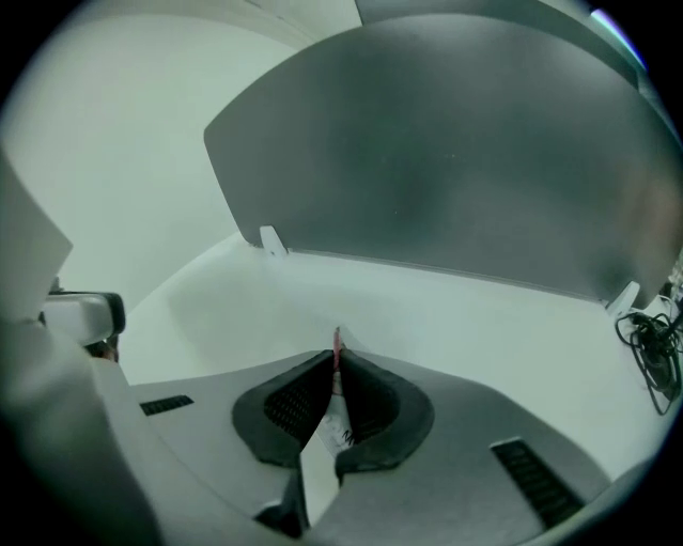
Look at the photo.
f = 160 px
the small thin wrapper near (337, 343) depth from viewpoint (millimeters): 138
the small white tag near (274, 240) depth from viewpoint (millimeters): 253
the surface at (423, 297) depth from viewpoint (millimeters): 160
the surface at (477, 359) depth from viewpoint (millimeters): 100
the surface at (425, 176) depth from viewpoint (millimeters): 118
